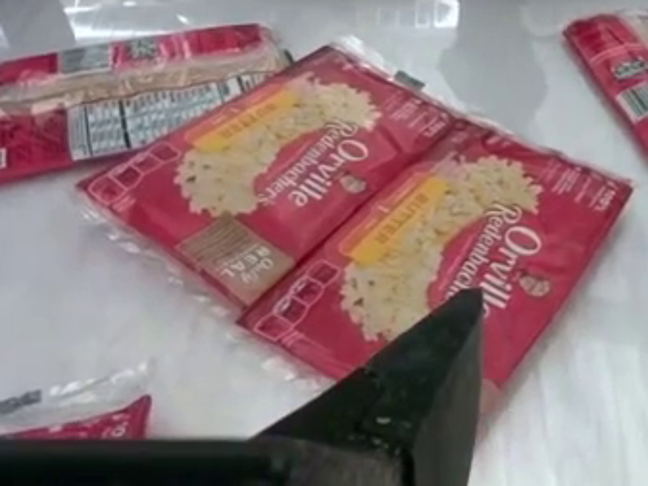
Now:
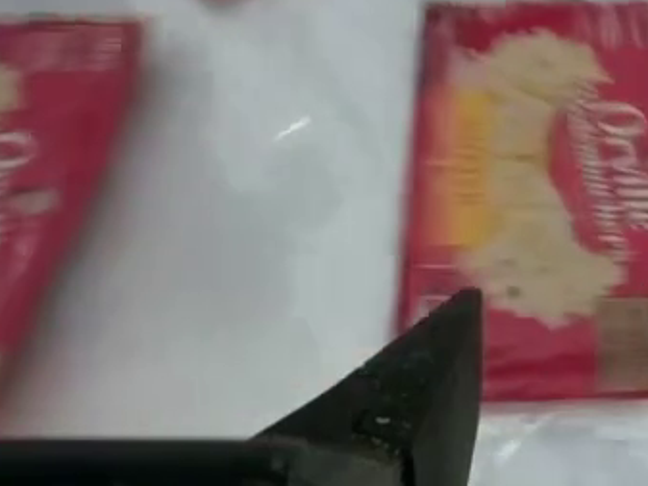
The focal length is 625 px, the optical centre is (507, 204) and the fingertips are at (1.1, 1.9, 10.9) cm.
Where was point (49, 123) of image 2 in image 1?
[552, 233]
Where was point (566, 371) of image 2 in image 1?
out of view
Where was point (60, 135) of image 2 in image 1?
[558, 244]
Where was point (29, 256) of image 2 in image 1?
[527, 327]
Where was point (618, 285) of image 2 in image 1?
out of view
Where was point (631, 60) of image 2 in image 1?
out of view
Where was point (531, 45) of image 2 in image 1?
out of view
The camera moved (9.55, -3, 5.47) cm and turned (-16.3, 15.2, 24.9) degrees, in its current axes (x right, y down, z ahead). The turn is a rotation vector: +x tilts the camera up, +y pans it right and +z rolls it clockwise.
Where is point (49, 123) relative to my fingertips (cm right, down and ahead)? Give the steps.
Match in image 1: (552, 233)
Lens distortion: small
Without the rotation = (552, 233) rotated by (16.3, -15.2, -24.9) degrees = (356, 70)
Shift in x = 356 - 49 = 307 px
Pixels from centre = 356 - 507 = -151 px
Depth = (focal length × move right - pixels from centre × move ahead) / shift = (625 × 9.55 - (-151) × 5.47) / 307 = (5968.75 - (-825.97)) / 307 = 6794.72 / 307 = 22.1 cm
Right of the camera ≈ -16.4 cm
Down from the camera ≈ -2.9 cm
From the fingertips = (right, down, depth) - fingertips = (-16.4, -2.9, 22.1) - (1.1, 1.9, 10.9) = (-17.5, -4.8, 11.2) cm
Is that point where the fingertips would close? no
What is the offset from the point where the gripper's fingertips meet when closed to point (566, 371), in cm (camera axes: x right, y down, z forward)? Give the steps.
Match in image 1: out of view, so can't triangulate
Depth by eye ≈ 17.9 cm
Right of the camera = (x - centre x) × depth / focal length = (566 - 507) × 17.9 / 625 = 1.7 cm
Down from the camera = (y - centre y) × depth / focal length = (371 - 204) × 17.9 / 625 = 4.8 cm
From the fingertips = (right, down, depth) - fingertips = (1.7, 4.8, 17.9) - (1.1, 1.9, 10.9) = (0.6, 2.9, 7.0) cm
Is that point where the fingertips would close? no
